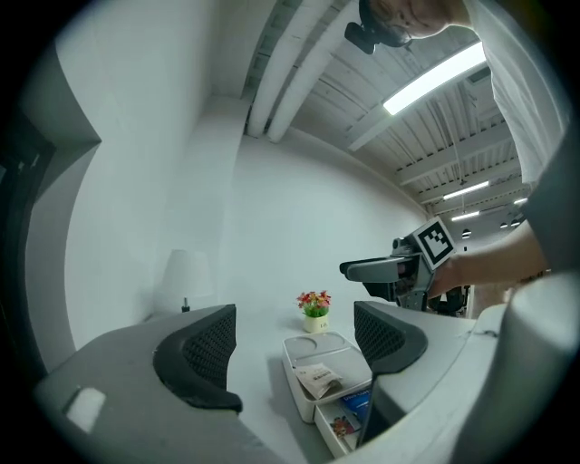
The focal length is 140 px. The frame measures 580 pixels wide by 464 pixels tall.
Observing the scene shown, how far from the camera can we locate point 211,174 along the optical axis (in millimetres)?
827

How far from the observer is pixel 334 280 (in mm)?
1419

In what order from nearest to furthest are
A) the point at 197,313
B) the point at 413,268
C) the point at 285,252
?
the point at 197,313 < the point at 413,268 < the point at 285,252

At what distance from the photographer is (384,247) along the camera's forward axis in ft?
6.45

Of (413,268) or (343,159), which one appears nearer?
(413,268)

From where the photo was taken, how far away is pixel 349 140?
5.659ft

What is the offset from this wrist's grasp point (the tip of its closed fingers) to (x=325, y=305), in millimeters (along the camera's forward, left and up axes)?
(456, -141, -278)

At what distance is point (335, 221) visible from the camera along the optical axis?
155.0 cm

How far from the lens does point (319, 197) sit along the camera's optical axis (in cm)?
150.3

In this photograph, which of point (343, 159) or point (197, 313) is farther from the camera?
point (343, 159)

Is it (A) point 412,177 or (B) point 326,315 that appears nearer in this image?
(B) point 326,315

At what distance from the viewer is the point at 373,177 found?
216.8 cm

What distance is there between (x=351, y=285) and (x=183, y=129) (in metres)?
2.15

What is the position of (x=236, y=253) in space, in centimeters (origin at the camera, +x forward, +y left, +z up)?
(103.3, 44.9, -16.5)

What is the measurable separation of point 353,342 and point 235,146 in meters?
1.43

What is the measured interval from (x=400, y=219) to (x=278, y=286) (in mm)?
2742

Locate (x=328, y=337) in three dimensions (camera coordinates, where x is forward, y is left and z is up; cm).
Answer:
(38.3, -11.9, -35.0)

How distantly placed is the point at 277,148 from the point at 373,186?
173.3 centimetres

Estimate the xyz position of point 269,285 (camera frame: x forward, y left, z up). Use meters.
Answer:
(1.106, 0.196, -0.452)

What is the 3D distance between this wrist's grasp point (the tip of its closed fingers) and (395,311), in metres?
0.07

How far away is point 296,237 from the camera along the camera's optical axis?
4.245 feet

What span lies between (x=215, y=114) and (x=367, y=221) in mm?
2196

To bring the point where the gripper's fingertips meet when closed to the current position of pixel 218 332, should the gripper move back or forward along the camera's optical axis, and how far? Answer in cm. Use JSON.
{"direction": "back", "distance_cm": 5.2}

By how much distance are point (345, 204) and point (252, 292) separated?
147.0cm

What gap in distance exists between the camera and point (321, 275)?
1.35m

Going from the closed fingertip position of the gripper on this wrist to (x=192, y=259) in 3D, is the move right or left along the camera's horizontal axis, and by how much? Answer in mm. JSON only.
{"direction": "left", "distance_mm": 383}

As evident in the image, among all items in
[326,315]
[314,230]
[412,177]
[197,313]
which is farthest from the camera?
[412,177]
